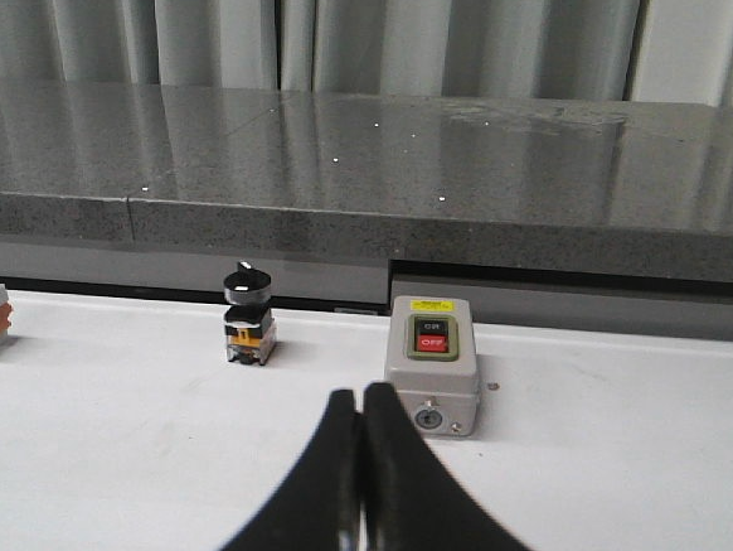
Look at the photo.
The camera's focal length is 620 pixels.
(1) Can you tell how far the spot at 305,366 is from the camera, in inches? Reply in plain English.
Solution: The depth of the spot at 305,366 is 18.5 inches.
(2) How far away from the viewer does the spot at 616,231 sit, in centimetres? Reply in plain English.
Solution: The spot at 616,231 sits 47.5 centimetres from the camera.
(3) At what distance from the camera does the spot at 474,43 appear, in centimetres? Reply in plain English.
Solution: Relative to the camera, the spot at 474,43 sits at a depth of 108.1 centimetres.
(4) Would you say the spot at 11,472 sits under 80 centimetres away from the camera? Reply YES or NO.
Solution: YES.
